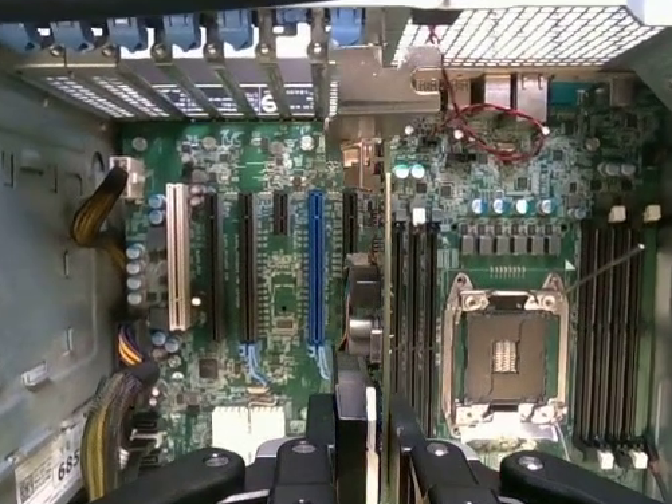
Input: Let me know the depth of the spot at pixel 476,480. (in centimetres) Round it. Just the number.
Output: 10
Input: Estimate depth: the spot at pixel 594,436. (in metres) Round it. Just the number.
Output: 0.32
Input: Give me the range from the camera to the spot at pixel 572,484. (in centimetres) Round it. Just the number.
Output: 10
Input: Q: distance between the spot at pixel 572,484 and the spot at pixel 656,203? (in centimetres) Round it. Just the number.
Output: 28
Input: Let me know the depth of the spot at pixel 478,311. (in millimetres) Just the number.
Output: 320
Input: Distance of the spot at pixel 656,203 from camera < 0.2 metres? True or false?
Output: False.
